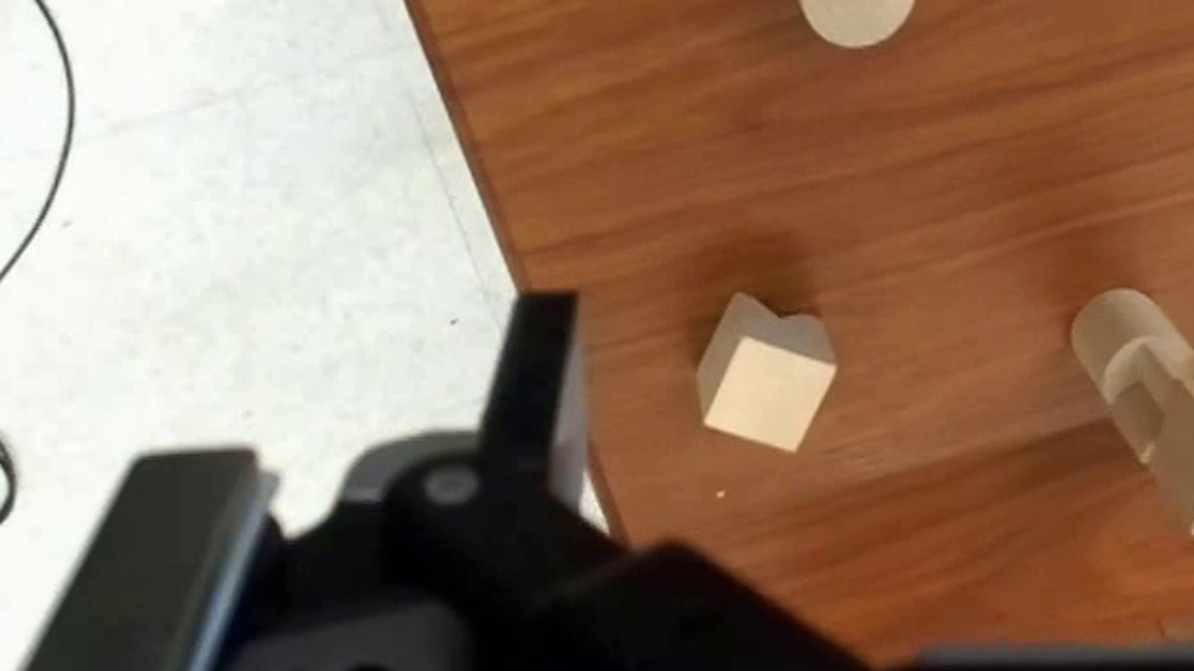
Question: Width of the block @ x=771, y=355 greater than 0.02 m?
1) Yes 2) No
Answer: 1) Yes

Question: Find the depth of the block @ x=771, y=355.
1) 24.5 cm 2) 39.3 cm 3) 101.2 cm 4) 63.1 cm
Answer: 2) 39.3 cm

